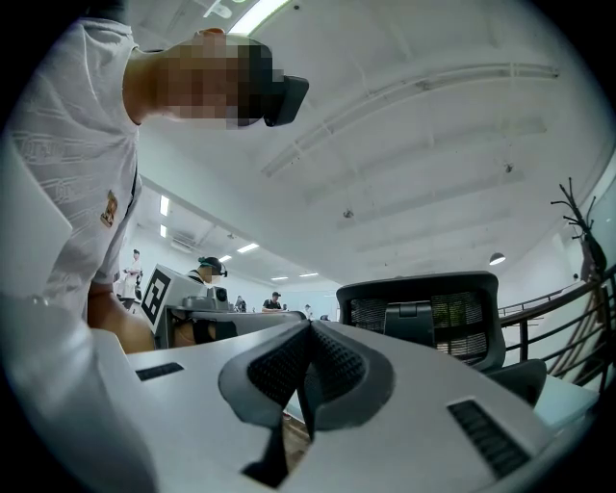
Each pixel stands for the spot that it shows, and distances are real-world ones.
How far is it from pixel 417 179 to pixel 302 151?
8.826 feet

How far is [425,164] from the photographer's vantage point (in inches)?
94.21

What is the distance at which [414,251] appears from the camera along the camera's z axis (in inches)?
199.27

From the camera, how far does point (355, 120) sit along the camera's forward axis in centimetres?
184.4

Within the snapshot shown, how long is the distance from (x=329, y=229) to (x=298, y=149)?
282.4 cm

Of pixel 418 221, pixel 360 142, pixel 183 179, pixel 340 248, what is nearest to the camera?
pixel 183 179

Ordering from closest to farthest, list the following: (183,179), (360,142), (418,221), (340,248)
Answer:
(183,179) < (360,142) < (418,221) < (340,248)

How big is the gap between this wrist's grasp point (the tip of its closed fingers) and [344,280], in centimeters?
523.4

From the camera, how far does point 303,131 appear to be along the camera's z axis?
82.61 inches

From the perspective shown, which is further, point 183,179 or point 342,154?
point 342,154

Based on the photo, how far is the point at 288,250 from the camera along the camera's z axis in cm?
320.6

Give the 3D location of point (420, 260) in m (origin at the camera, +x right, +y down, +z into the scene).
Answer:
(4.834, 0.580, 5.452)

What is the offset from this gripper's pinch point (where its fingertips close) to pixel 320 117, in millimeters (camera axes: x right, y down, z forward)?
(176, -2129, 1771)

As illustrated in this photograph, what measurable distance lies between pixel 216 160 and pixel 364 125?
2.667m

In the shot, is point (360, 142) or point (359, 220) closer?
point (360, 142)

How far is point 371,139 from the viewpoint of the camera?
2.232m

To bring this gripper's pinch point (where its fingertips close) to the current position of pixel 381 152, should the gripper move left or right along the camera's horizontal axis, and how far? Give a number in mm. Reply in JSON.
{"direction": "right", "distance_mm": 1450}

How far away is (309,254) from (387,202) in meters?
2.543

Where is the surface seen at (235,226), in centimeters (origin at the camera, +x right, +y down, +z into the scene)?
(-124.3, -34.3, 227.1)

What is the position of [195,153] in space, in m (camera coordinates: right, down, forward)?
(-1.865, -1.539, 1.778)

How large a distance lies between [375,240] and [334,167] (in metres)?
3.182

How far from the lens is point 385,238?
189.09 inches

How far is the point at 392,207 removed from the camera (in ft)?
12.085

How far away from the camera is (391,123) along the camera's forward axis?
1886 mm

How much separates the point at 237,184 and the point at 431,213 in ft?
16.475

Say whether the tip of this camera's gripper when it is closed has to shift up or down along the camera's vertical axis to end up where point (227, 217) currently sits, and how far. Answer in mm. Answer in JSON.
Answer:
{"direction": "up", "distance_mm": 547}

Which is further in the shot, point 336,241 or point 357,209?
point 336,241
